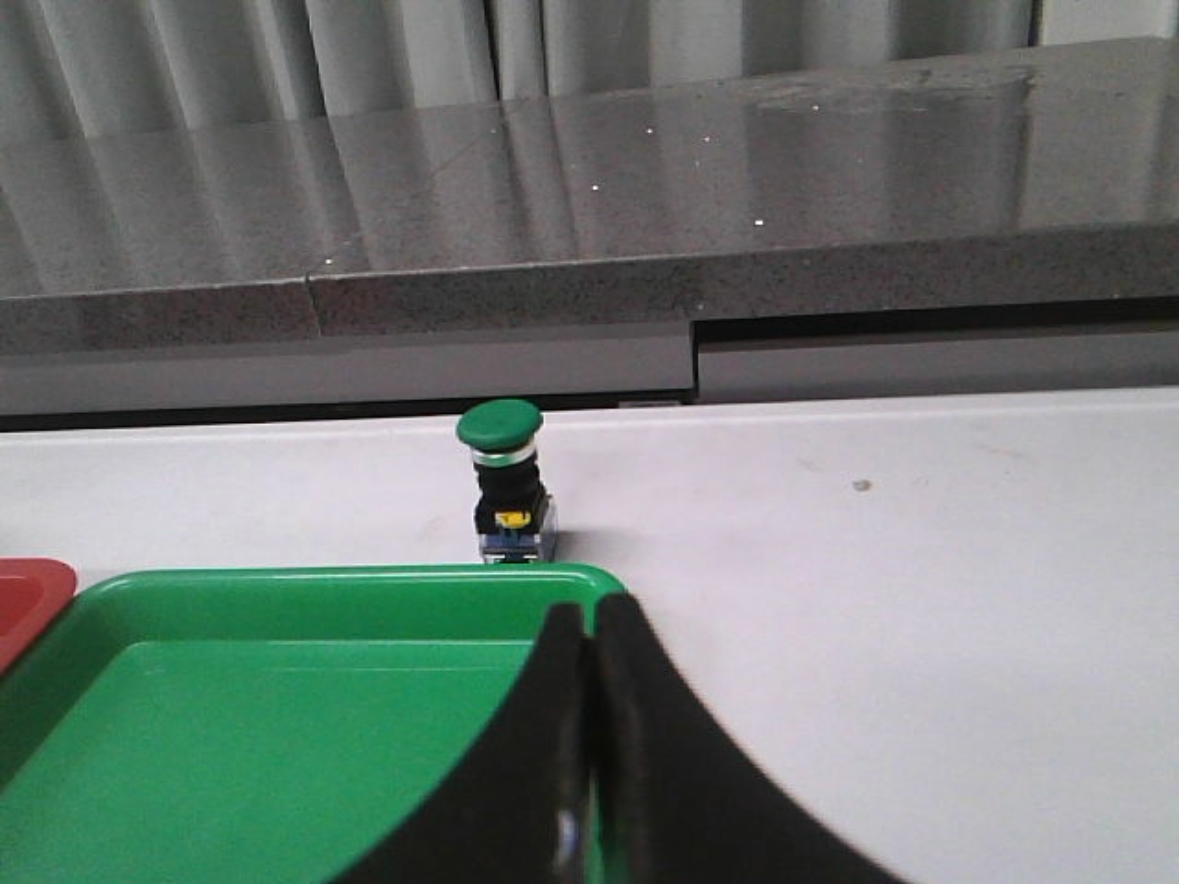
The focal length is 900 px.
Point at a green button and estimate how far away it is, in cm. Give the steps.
Position in the image: (498, 424)
Endpoints: (459, 425), (540, 425)
Size in the image = 540 - 459 = 81 px
Physical size: about 3.6 cm
Depth = focal length * physical size / size in the image = 900 * 3.6 / 81 = 40.0 cm
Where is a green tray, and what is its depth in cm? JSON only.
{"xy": [210, 726], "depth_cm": 36.1}
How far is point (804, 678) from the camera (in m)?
0.35
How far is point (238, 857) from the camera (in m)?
0.30
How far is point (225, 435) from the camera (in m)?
0.59
